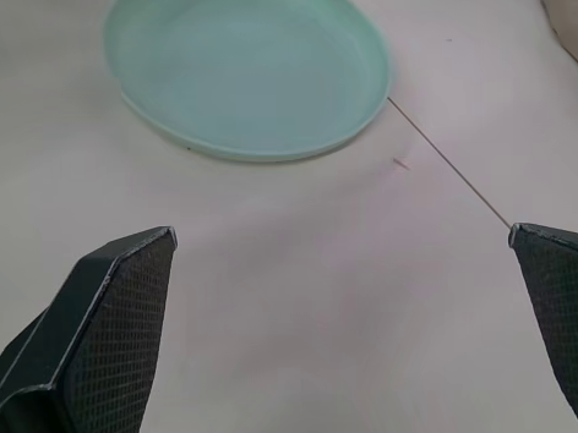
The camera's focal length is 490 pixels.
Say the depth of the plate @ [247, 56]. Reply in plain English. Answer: That's 0.358 metres.
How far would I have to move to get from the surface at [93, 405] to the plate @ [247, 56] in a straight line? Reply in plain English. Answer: It comes to 0.328 metres.
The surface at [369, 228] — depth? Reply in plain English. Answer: Approximately 0.294 metres.
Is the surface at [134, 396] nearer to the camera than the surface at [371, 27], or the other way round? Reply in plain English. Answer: I'd say the surface at [134, 396].
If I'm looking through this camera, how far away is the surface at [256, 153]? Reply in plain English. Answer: Approximately 0.292 metres.
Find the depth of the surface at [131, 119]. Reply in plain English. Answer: About 0.297 metres.
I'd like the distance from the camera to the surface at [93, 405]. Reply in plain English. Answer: 0.063 metres, roughly.
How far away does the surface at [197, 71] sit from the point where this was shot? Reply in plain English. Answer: 0.334 metres, roughly.
